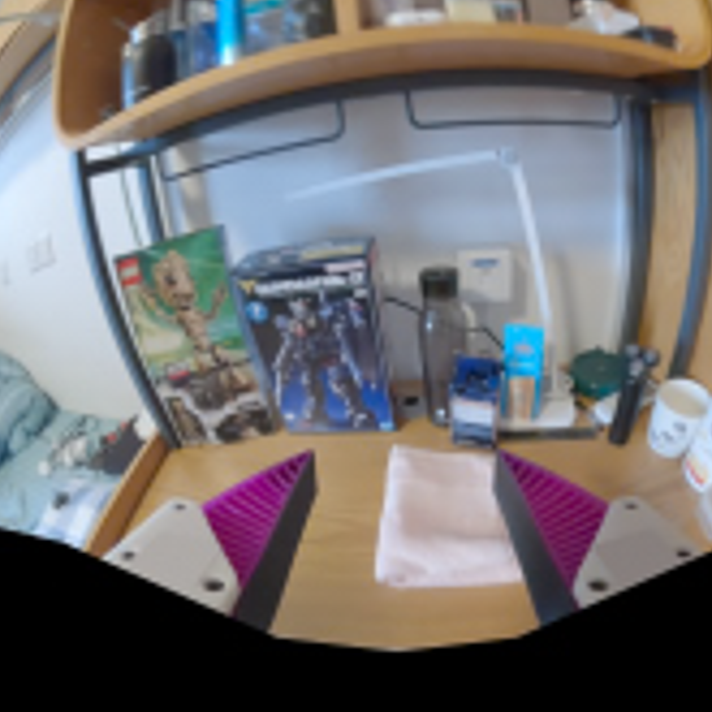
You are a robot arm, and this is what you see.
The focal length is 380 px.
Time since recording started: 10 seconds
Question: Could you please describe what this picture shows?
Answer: A two-jawed gripper is over a wooden desk with a folded pale cloth, two large illustrated boxes, a bottle, a lamp and other small items, with a shelf above and a bed to the left.

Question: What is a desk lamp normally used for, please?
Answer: Lighting a work area.

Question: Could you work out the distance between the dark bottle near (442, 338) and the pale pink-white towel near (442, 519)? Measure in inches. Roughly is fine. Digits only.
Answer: 10

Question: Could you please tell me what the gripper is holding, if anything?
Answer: The gripper's jaws are open and it isn't holding anything.

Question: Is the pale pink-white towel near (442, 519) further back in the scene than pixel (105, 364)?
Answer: No

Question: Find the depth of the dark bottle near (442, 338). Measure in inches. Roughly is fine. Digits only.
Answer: 21

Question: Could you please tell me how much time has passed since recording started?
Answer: 10 seconds have passed since recording started.

